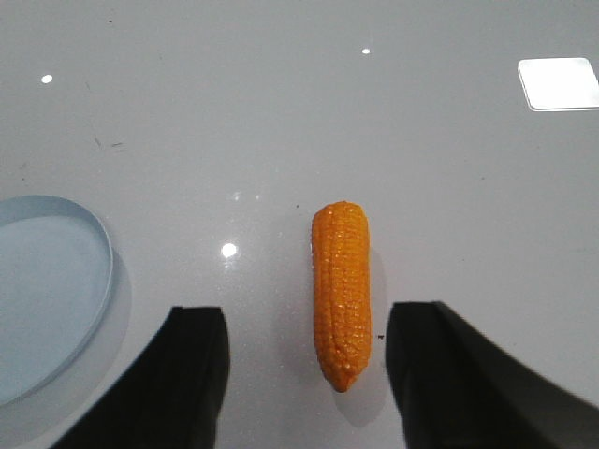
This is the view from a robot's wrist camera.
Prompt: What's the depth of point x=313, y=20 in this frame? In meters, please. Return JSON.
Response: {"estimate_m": 0.553}

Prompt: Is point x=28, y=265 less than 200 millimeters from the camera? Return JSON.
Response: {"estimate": false}

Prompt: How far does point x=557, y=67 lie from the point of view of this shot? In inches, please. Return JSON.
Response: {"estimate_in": 18.4}

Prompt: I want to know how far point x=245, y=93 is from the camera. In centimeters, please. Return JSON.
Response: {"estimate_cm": 49.0}

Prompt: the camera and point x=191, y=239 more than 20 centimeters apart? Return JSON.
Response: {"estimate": true}

